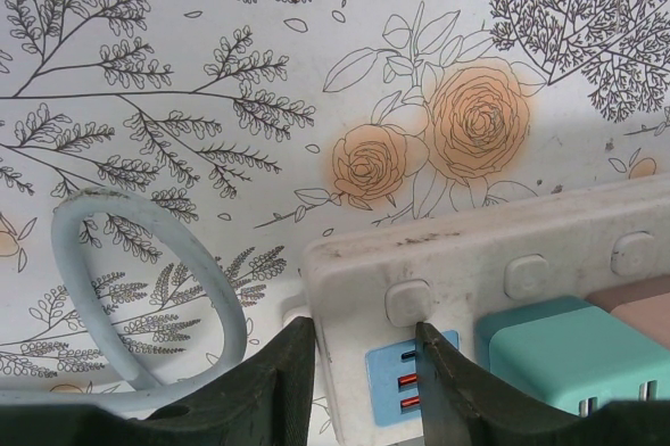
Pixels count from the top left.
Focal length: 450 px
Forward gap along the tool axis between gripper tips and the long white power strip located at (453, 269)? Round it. 1 cm
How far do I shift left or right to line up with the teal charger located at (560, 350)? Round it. right: 6 cm
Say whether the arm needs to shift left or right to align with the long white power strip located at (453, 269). right
